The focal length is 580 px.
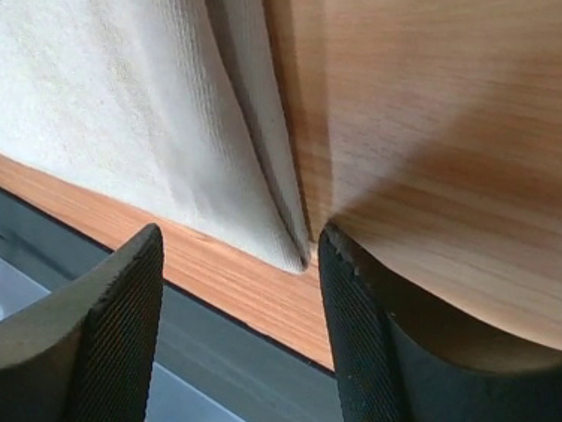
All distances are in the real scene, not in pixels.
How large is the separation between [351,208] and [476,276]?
30mm

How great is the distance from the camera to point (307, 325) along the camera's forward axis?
200 millimetres

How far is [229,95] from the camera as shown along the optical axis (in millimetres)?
109

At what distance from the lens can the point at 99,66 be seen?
119mm

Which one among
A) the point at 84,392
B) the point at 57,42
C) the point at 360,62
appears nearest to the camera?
the point at 84,392

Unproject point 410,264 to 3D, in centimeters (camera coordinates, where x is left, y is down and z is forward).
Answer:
(-3.0, 1.2, 13.8)

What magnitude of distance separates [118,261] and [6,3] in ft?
0.207

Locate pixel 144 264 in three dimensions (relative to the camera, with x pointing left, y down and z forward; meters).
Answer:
(0.029, 0.011, 0.123)

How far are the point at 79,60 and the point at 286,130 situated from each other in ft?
0.157

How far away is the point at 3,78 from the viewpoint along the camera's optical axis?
0.156 metres

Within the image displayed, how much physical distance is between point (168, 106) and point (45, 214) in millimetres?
212

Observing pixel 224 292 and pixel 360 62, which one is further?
pixel 224 292

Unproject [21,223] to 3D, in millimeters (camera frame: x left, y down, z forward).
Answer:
(156, 8, 341)

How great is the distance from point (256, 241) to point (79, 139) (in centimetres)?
5.7

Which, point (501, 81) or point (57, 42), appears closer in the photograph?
point (501, 81)

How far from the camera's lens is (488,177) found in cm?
10.4

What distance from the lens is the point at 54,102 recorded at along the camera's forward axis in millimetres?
148

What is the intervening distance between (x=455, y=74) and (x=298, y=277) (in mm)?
98

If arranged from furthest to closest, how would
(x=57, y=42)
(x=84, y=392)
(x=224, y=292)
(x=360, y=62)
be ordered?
(x=224, y=292), (x=57, y=42), (x=360, y=62), (x=84, y=392)

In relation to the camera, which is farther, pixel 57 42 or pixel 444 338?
pixel 57 42

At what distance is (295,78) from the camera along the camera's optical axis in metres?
0.114

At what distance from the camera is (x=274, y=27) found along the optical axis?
0.107 metres

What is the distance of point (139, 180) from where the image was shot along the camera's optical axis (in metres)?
0.156
